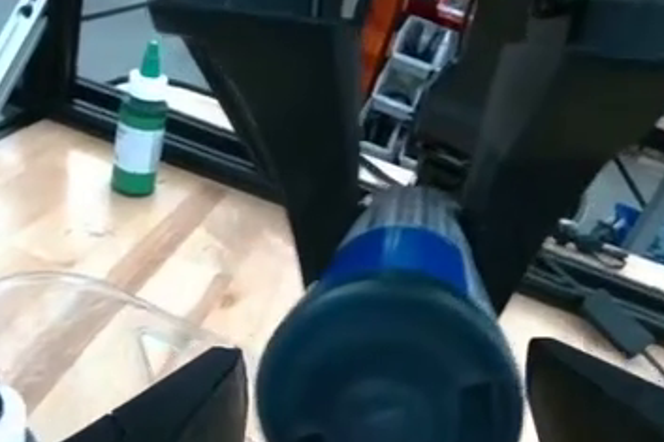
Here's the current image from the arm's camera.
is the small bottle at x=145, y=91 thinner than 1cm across nope
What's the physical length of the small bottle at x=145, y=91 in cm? ~11.7cm
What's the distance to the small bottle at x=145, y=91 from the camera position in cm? ~44.7cm
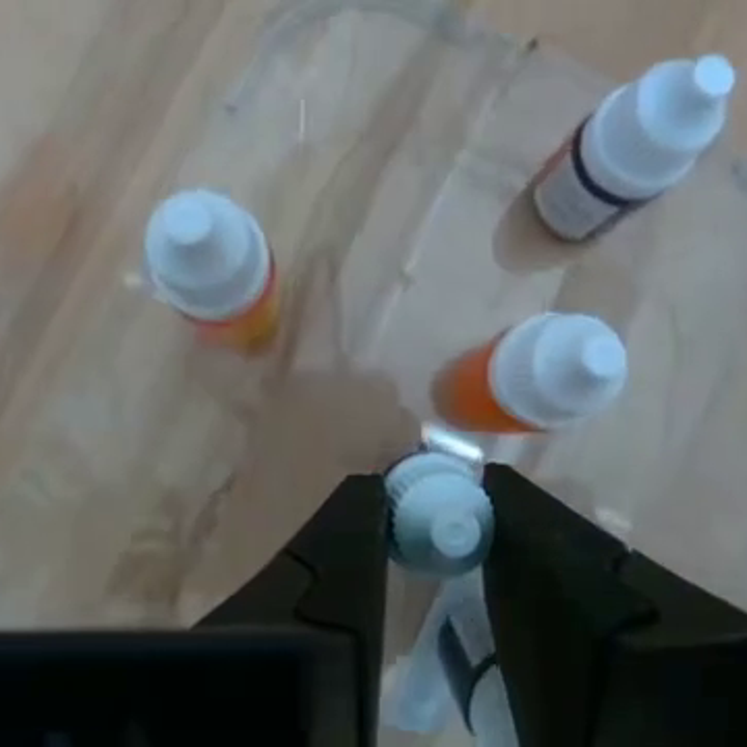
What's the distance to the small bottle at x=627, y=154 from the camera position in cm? ~10.3cm
